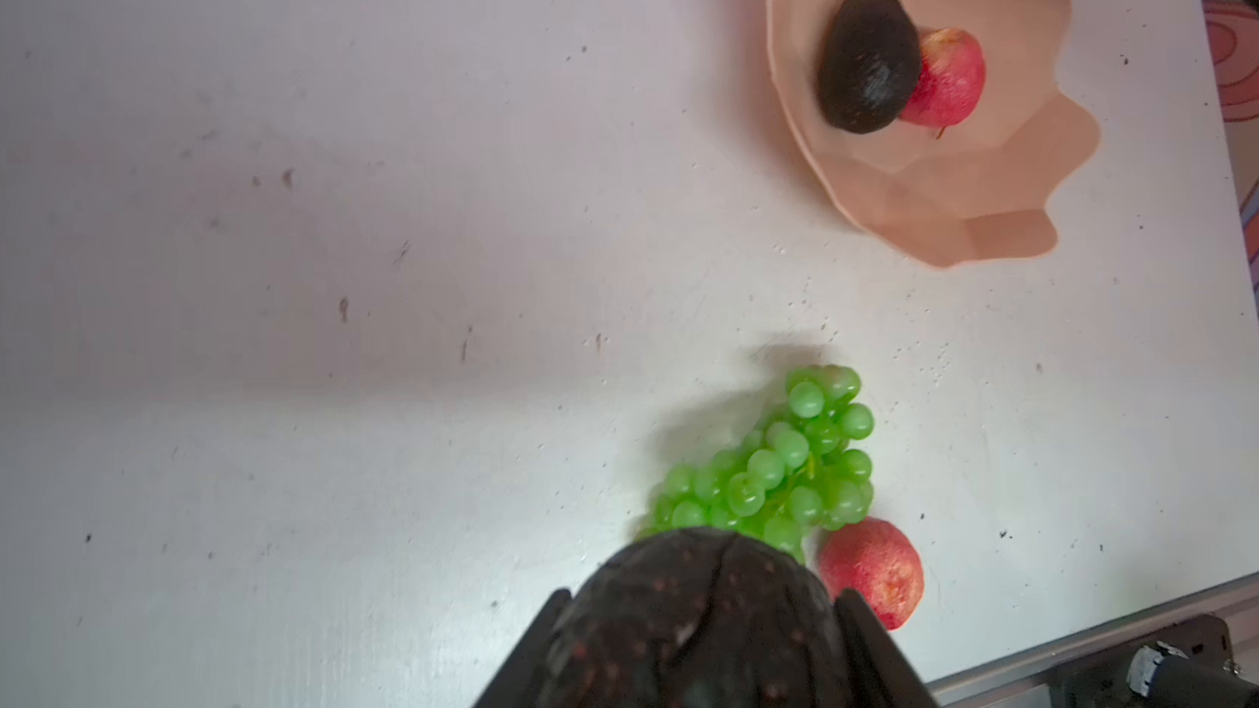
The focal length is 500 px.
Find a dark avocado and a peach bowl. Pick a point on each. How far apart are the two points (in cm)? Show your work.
Dark avocado: pixel (868, 75), depth ≈ 30.1 cm
Peach bowl: pixel (952, 198), depth ≈ 35.2 cm
Offset across the image ≈ 9.5 cm
Depth offset = 35.2 − 30.1 = 5.1 cm
Distance = √(offset across the image² + depth offset²) = √(9.5² + 5.1²) = 10.8 cm
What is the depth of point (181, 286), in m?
0.220
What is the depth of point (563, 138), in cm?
28.5
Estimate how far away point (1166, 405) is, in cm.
43.5
